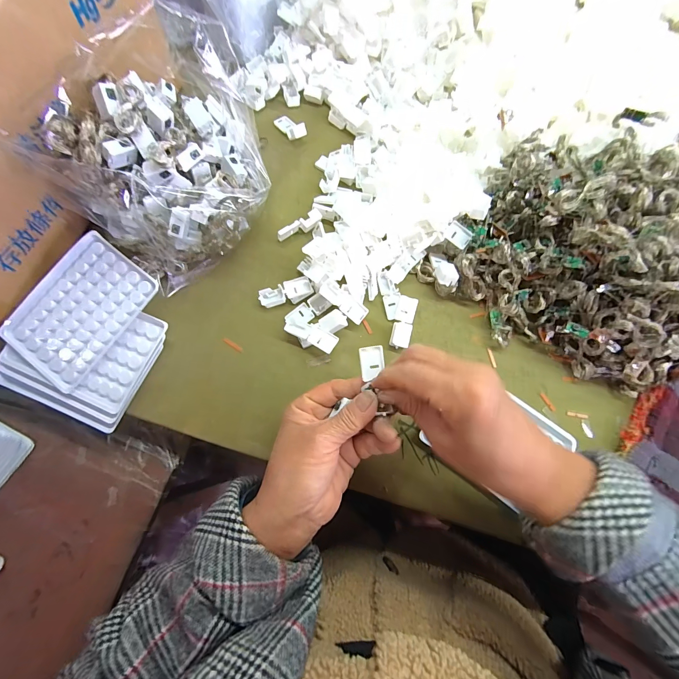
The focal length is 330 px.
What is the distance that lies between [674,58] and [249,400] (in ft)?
1.956

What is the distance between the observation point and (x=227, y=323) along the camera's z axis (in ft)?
1.113

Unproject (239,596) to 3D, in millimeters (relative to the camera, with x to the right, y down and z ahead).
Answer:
(-69, 176, 230)

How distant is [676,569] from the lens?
189 millimetres

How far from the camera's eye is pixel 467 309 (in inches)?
14.84

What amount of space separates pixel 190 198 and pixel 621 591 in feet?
1.435

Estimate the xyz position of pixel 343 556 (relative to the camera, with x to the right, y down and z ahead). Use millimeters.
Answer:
(4, 245, 380)

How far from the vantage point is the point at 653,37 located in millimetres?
375

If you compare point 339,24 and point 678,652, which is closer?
point 678,652

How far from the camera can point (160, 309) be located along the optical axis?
0.329m

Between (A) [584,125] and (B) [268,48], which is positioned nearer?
(A) [584,125]

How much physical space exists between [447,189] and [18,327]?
17.95 inches

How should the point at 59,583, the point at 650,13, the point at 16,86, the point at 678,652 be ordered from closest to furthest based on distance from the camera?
the point at 678,652 < the point at 16,86 < the point at 59,583 < the point at 650,13

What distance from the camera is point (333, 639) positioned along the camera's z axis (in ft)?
0.950

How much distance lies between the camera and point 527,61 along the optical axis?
0.389 meters

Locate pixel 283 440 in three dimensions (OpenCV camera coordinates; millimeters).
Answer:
(-44, 77, 257)

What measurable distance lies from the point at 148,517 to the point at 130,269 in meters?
0.244

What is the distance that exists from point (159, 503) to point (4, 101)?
14.43 inches

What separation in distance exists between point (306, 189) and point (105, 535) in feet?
1.417

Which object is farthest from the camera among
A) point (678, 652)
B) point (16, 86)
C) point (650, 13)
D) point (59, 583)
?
point (650, 13)

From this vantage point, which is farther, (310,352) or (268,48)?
(268,48)

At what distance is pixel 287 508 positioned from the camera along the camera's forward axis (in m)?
0.232

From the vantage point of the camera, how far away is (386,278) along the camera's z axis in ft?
1.216
